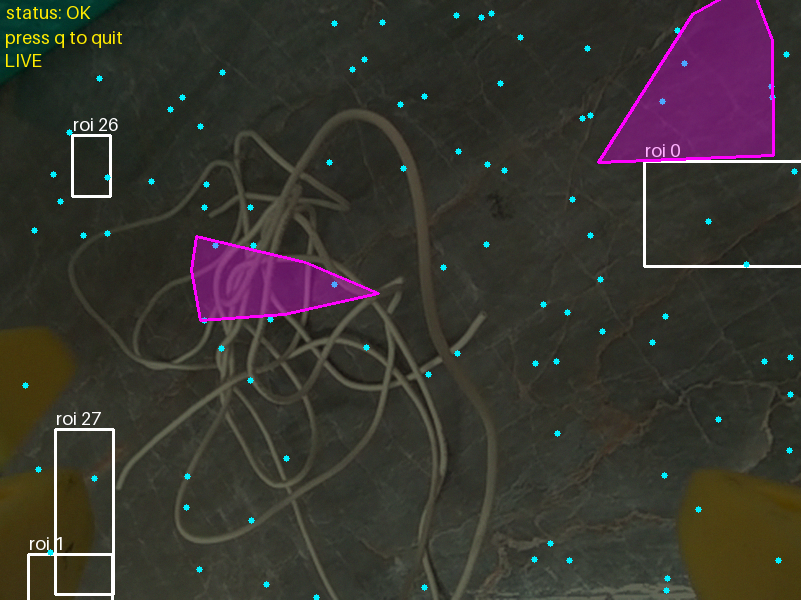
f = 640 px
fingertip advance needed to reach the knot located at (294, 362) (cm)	10.1
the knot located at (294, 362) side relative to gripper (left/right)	left
